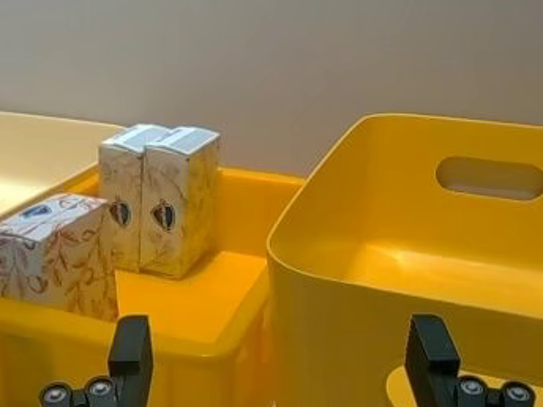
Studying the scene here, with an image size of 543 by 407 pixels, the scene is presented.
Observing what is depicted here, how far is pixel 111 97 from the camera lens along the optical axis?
577 mm

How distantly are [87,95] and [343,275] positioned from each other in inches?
11.78

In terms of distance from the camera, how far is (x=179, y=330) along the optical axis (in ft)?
1.332

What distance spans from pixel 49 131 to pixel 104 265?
0.308 metres

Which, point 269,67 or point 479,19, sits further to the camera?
point 269,67

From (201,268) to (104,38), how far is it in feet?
0.775

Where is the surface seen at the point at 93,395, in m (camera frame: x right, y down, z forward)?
(-0.041, 0.045, 0.142)

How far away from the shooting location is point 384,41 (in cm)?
48.7

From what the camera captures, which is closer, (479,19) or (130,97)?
(479,19)

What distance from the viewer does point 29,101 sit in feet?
1.992

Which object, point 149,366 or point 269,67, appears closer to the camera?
point 149,366

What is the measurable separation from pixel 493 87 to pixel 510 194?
87 millimetres

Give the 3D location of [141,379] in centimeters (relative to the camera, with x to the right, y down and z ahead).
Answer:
(-3.2, 4.3, 15.0)

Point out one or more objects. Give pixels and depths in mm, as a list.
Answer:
- deep yellow bin (493,291): 479 mm

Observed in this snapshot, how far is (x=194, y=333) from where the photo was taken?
0.403m

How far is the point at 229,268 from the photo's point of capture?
484 mm

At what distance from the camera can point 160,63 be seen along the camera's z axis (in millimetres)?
551

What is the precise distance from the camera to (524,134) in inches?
18.71
